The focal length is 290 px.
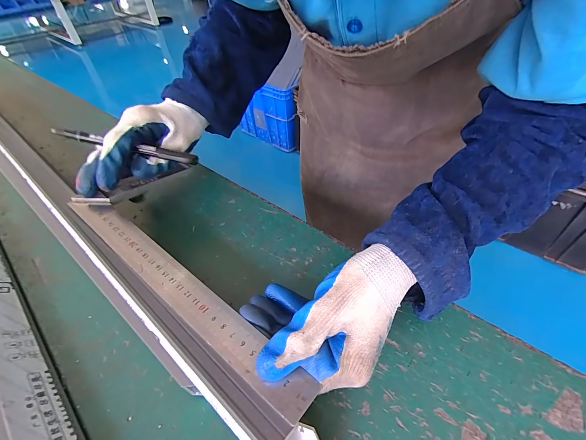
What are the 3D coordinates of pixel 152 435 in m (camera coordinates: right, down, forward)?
(-0.097, 0.150, 0.199)

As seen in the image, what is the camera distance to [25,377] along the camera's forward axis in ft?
0.712

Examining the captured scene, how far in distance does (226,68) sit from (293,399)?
389mm

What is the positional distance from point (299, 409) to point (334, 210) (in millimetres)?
488

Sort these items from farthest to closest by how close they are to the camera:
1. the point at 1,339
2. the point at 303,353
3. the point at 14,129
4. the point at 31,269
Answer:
the point at 14,129, the point at 31,269, the point at 1,339, the point at 303,353

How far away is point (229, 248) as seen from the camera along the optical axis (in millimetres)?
316

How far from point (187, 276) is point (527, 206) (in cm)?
28.2

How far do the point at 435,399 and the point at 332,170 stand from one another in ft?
1.419

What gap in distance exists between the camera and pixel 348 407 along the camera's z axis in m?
0.203

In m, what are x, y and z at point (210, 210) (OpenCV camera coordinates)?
(-0.101, -0.010, 0.365)

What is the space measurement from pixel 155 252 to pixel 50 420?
0.130 m

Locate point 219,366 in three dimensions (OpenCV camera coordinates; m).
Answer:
(-0.046, 0.094, 0.184)

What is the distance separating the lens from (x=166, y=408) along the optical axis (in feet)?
0.695

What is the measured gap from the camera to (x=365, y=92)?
16.06 inches

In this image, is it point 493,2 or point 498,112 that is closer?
point 493,2

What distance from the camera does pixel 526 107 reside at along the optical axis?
234 millimetres

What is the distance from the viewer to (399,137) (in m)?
0.443

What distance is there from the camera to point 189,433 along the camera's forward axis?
0.199 meters

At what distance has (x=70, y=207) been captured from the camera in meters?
0.304

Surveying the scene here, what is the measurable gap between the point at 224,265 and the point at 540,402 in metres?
0.284

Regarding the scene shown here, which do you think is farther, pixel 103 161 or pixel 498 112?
pixel 103 161

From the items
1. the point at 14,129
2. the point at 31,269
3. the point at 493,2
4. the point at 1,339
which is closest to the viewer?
the point at 493,2

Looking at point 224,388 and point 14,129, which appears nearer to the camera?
point 224,388
